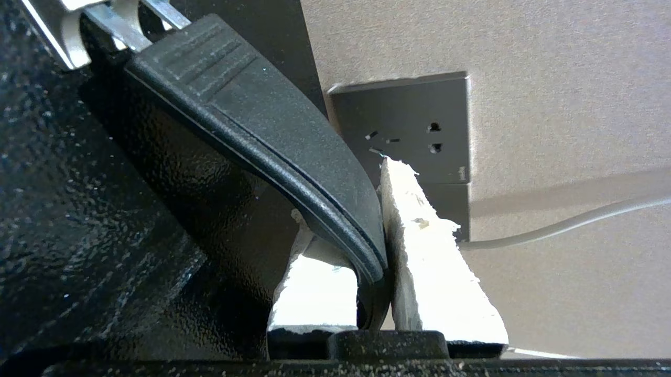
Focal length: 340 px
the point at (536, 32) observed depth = 0.198 meters.
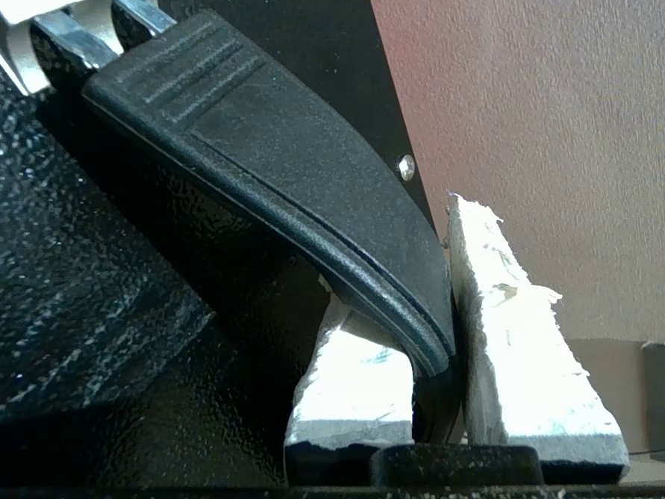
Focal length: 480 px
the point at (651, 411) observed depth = 0.440 meters.
